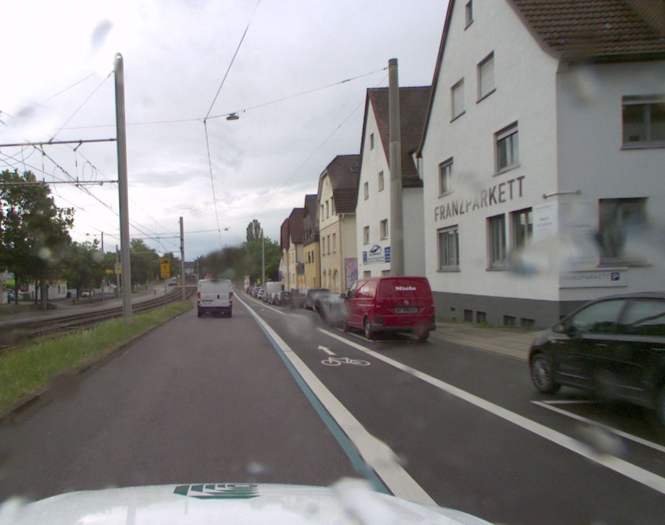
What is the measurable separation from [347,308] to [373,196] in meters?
16.6

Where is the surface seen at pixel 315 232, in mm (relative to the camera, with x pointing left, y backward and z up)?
(2446, -58204, 3218)

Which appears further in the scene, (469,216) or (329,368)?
(469,216)

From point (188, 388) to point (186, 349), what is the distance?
550cm

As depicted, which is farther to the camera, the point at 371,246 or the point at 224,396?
the point at 371,246

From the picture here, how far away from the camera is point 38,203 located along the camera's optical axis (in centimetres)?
4742

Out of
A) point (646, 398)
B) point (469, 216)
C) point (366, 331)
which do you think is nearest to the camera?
point (646, 398)

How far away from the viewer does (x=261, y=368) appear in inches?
389

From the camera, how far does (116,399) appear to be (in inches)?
266

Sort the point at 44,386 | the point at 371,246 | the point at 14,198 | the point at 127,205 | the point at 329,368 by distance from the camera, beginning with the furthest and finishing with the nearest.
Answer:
the point at 14,198 → the point at 371,246 → the point at 127,205 → the point at 329,368 → the point at 44,386

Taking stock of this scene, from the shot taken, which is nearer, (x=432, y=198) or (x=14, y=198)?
(x=432, y=198)

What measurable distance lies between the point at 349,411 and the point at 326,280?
45.5 metres

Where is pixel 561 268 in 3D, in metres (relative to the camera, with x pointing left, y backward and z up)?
(-5.97, -16.04, -0.22)

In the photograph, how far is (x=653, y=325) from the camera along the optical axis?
6660 millimetres

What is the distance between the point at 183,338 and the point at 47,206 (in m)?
44.6

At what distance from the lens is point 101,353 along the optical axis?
10.7 meters

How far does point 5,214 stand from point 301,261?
4217cm

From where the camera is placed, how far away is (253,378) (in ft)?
28.7

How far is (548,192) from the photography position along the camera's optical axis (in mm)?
16548

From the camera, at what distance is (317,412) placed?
658 centimetres

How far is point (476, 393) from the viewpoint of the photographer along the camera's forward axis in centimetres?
800

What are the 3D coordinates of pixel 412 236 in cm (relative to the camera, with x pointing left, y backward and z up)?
(-381, -2887, 127)

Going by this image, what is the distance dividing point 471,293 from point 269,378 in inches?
551
